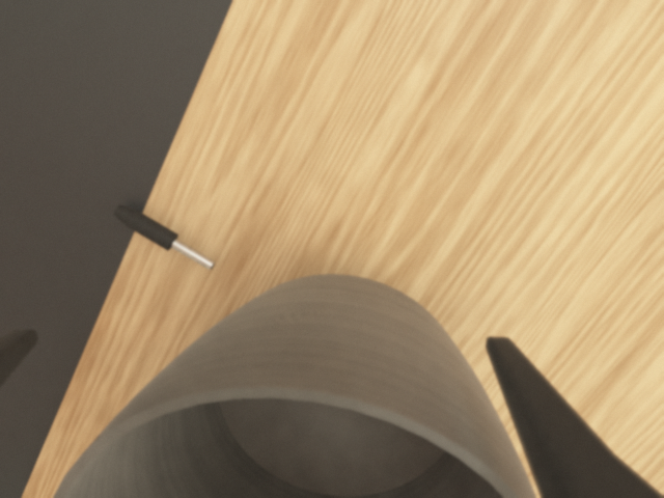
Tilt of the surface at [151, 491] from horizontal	83 deg
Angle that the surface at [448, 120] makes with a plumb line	90 deg
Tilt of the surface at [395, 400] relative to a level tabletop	89 deg
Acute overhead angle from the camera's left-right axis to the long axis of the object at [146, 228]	30 deg
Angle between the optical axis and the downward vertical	19 deg
